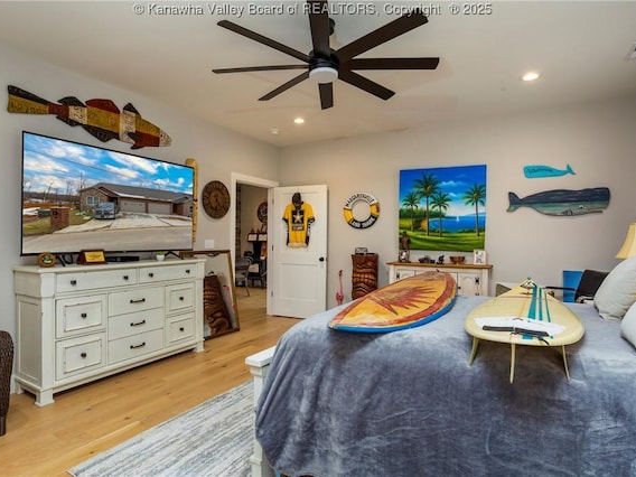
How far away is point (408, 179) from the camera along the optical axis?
191 inches

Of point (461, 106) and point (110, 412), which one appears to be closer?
point (110, 412)

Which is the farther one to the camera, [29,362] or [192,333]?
[192,333]

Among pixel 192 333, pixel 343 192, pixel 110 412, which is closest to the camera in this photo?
pixel 110 412

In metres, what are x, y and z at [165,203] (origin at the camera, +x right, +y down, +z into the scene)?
(-1.54, -0.36, 3.73)

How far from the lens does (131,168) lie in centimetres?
342

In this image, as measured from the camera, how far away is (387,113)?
4.28 meters

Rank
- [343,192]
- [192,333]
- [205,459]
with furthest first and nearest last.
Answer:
[343,192]
[192,333]
[205,459]

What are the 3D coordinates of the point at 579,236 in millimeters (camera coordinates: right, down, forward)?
(2773, -18, 3995)

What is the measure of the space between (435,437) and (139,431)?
1794 millimetres

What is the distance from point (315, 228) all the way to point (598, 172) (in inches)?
132

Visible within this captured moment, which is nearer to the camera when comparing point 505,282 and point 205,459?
point 205,459

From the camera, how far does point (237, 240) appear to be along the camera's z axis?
9.64m

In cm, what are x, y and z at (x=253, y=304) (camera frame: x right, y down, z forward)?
(-115, 116, 659)

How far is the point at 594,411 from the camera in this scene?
124cm

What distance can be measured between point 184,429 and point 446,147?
411 centimetres

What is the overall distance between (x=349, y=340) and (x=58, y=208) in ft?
8.64

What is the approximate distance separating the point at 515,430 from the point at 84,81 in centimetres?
396

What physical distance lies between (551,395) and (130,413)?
2457 mm

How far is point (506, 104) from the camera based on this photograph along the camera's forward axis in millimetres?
3996

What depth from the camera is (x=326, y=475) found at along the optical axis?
5.07ft

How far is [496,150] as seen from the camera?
437 centimetres

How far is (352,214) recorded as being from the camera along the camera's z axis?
17.3 feet
